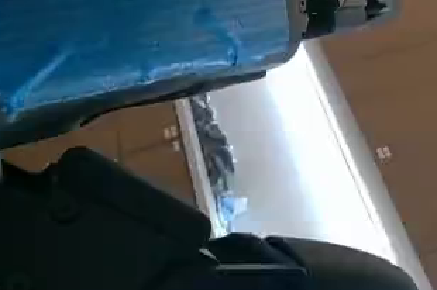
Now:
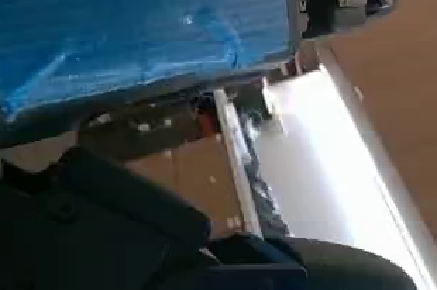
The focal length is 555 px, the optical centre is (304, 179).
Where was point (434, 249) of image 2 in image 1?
[372, 163]
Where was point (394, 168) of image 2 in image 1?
[336, 81]
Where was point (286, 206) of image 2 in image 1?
[225, 117]
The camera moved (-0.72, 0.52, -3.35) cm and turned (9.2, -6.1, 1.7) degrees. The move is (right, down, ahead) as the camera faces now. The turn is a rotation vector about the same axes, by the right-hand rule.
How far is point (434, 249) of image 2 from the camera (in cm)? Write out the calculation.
Same point in image 1: (372, 163)
Lens distortion: small
Corrected for the turn = (372, 163) rotated by (-9.2, 6.1, -1.7) degrees = (435, 250)
Parallax in x = 435 - 434 = 1 px, too small to triangulate
Estimated depth ~ 197.3 cm
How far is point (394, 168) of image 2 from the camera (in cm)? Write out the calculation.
Same point in image 1: (336, 81)
Lens distortion: small
Corrected for the turn = (336, 81) rotated by (-9.2, 6.1, -1.7) degrees = (393, 169)
Parallax in x = 393 - 394 = -1 px, too small to triangulate
Estimated depth ~ 223.3 cm
